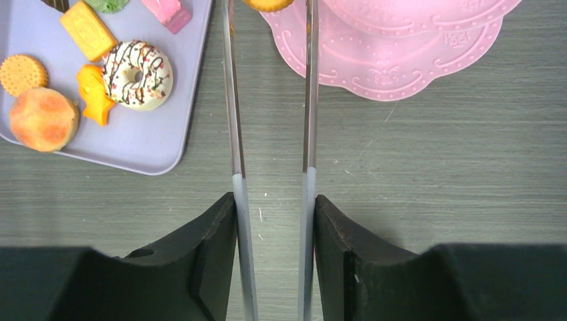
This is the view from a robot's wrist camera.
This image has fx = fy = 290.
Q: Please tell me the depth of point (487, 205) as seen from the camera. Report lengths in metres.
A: 0.322 metres.
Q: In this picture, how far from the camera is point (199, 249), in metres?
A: 0.080 metres.
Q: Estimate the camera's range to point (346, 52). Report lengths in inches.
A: 11.9 inches.
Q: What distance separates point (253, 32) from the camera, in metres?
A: 0.308 metres.
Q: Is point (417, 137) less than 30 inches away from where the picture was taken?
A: Yes.
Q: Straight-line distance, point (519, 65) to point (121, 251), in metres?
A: 0.493 metres.
